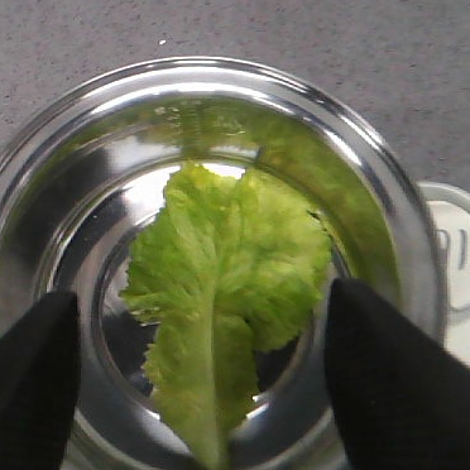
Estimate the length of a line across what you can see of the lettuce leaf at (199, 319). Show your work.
Real size ≈ 14.8 cm
Endpoints: (155, 404), (275, 179)
Size in the image = √((275 − 155)² + (404 − 179)²) = 255 px
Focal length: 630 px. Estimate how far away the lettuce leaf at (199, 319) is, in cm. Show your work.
Depth = focal length × real size ÷ size in the image = 630 × 14.8 ÷ 255 = 36.6 cm
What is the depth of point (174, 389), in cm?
33.4
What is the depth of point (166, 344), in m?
0.34
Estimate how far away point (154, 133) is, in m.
0.38
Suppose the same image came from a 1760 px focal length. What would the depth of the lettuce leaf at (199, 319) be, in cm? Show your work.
Depth = focal length × real size ÷ size in the image = 1760 × 14.8 ÷ 255 = 102.1 cm
